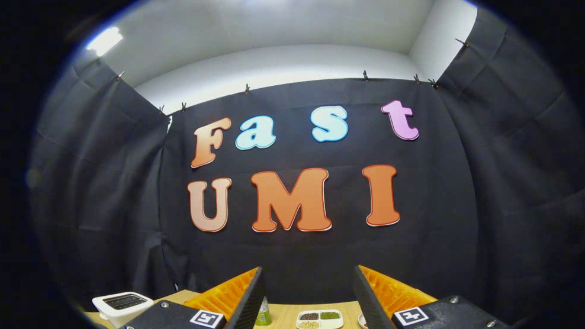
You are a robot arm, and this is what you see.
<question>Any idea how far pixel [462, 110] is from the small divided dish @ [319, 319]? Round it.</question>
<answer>That's roughly 123 cm.</answer>
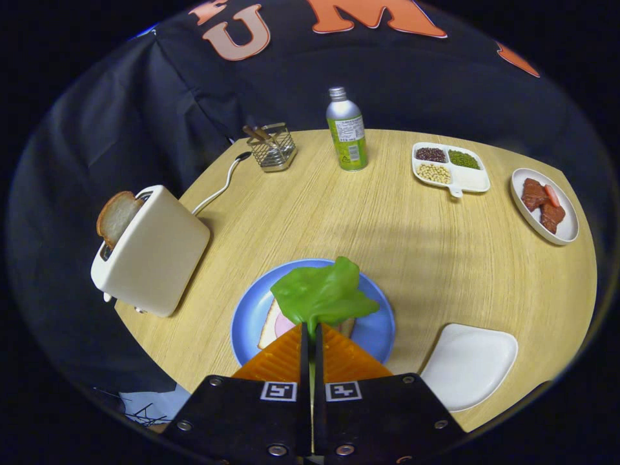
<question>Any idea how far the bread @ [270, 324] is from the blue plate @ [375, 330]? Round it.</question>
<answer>That's roughly 12 cm.</answer>
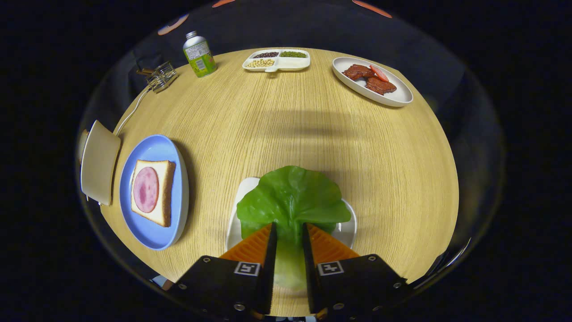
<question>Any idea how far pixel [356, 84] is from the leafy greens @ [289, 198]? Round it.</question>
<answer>That's roughly 24 cm.</answer>
